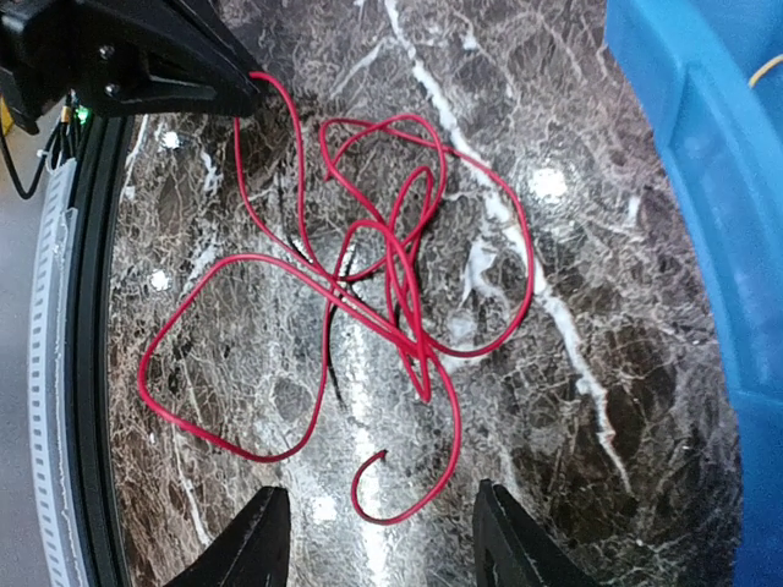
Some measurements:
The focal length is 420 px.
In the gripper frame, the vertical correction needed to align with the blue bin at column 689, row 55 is 107 mm up.
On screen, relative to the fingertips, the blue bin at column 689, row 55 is higher.
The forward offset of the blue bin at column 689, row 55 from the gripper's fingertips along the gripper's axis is 17 mm.
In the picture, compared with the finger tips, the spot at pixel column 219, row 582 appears lower.
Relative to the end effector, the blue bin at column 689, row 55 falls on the right.
